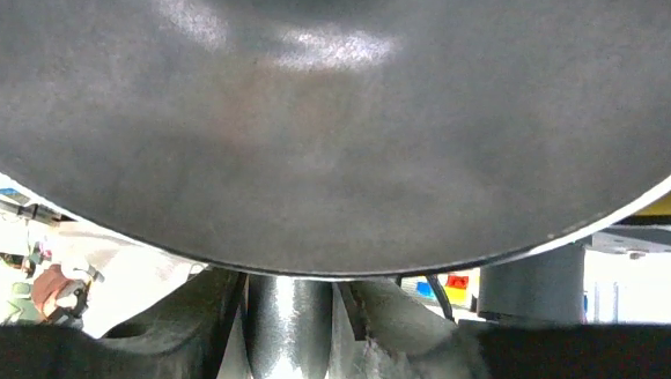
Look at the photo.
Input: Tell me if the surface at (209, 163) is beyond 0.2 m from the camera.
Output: No.
